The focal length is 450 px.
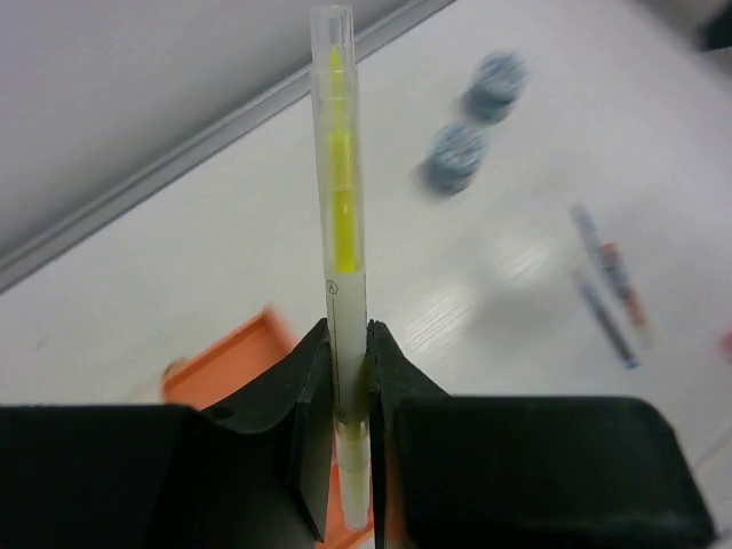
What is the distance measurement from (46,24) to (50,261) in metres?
0.31

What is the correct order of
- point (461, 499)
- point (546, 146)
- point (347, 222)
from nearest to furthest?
point (461, 499) → point (347, 222) → point (546, 146)

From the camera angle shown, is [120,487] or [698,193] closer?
[120,487]

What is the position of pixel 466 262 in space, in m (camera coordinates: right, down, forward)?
(0.127, -0.016, 0.593)

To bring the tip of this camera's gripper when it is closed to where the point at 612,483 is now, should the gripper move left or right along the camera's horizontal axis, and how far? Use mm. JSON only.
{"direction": "right", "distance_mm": 23}

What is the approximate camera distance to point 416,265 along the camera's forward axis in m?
0.59

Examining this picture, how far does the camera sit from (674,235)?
0.60 metres

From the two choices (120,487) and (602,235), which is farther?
(602,235)

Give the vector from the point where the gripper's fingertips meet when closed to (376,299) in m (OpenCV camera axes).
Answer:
(0.015, 0.013, 0.430)

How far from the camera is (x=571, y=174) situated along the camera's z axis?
62.7cm

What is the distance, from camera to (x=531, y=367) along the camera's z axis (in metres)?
0.56

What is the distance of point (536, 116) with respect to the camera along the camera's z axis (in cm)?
65.2

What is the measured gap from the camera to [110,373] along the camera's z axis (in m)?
0.55

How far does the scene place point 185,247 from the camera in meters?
0.60

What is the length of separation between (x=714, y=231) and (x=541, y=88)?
0.31 metres

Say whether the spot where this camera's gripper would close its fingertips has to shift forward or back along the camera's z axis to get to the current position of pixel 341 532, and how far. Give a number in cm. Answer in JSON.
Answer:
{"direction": "forward", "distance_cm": 18.9}

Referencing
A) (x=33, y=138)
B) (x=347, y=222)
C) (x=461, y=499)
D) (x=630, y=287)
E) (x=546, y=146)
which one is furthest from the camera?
(x=546, y=146)

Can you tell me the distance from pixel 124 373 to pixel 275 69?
1.526 feet

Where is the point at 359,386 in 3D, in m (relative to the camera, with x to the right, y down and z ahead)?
(-0.003, 0.026, 0.106)

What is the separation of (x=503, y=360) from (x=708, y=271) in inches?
12.04

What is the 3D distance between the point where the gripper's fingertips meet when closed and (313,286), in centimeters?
44.0

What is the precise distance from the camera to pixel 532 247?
598 mm

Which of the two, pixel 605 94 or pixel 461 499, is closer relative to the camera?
pixel 461 499

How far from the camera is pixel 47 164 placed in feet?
1.78

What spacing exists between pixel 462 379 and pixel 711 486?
30.8 centimetres

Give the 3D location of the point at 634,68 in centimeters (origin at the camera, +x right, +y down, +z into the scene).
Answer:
(40.3, -31.5, 67.7)

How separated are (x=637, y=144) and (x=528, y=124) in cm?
15.8
